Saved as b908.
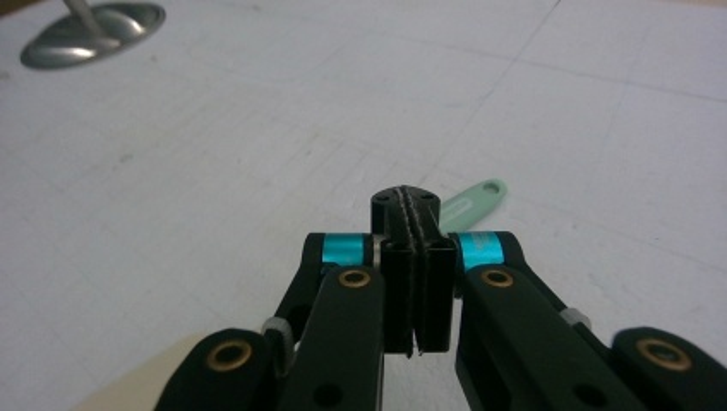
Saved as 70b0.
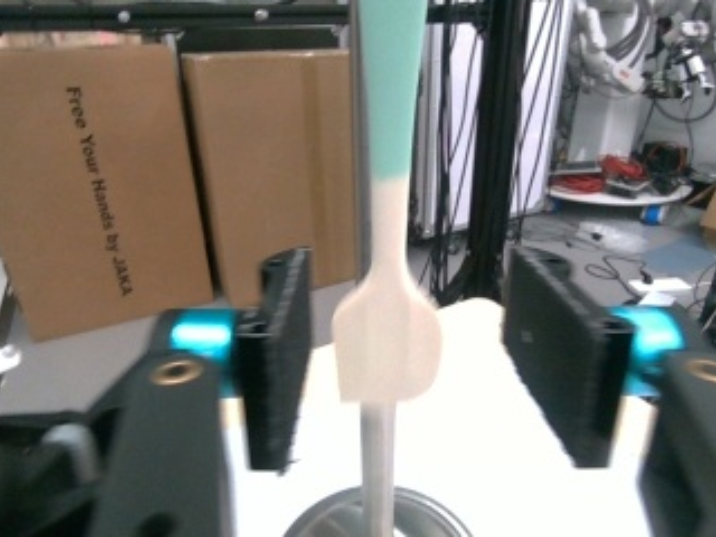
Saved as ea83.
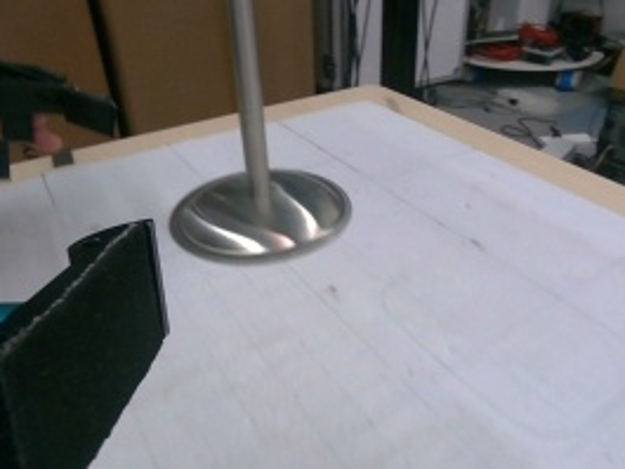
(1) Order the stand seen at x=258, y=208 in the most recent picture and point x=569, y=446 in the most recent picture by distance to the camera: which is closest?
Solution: Of the stand seen at x=258, y=208 in the most recent picture and point x=569, y=446 in the most recent picture, the lower depth value goes to point x=569, y=446 in the most recent picture.
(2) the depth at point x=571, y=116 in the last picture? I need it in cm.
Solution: The z-distance from the camera to point x=571, y=116 in the last picture is 237.6 cm.
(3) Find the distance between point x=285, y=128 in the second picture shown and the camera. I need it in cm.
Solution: Point x=285, y=128 in the second picture shown is at a depth of 174.1 cm.
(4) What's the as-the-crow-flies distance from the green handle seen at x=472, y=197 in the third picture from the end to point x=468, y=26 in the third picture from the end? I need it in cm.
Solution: Measured point to point, the green handle seen at x=472, y=197 in the third picture from the end and point x=468, y=26 in the third picture from the end are 19.2 cm apart.
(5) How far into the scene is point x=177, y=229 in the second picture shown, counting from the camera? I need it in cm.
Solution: From the look of it, point x=177, y=229 in the second picture shown is 179.1 cm from the camera.
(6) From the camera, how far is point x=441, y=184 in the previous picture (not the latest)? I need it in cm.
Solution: From where the picture was taken, point x=441, y=184 in the previous picture (not the latest) is about 123.1 cm away.
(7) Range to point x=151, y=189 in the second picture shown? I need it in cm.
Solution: The camera is separated from point x=151, y=189 in the second picture shown by 169.6 cm.
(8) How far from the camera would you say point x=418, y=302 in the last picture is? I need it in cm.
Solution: Relative to the camera, point x=418, y=302 in the last picture sits at a depth of 32.9 cm.
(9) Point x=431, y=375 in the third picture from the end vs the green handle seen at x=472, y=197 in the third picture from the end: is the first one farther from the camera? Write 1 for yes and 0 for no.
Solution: 0
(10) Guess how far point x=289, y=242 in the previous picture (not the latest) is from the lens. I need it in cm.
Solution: From the look of it, point x=289, y=242 in the previous picture (not the latest) is 191.5 cm from the camera.
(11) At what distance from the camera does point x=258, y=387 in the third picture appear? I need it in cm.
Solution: From the look of it, point x=258, y=387 in the third picture is 27.8 cm from the camera.
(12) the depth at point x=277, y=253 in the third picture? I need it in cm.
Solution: From the lens, point x=277, y=253 in the third picture is about 38.1 cm away.
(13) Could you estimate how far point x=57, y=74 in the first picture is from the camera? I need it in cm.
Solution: The depth of point x=57, y=74 in the first picture is 34.6 cm.
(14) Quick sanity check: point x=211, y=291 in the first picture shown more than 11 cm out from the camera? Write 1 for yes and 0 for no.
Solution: 1
